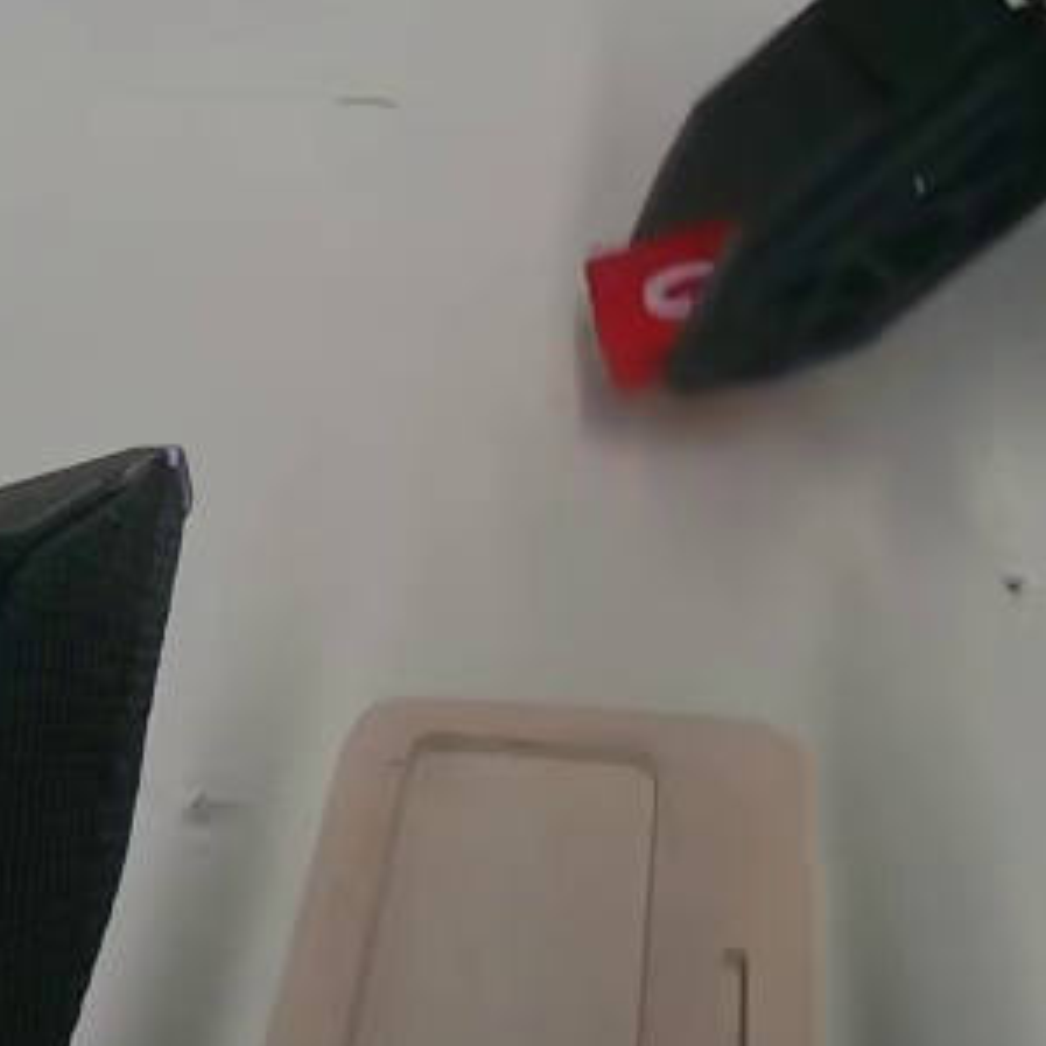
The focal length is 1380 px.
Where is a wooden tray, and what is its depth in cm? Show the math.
Pixel: (550, 956)
Edges: (292, 949), (809, 949)
Size in pixels = 809 - 292 = 517 px
True size ≈ 6.4 cm
Depth = focal length · true size / size in pixels = 1380 · 6.4 / 517 = 17.1 cm
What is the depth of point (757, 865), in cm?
17.6
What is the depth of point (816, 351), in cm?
21.8
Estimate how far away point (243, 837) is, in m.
0.184
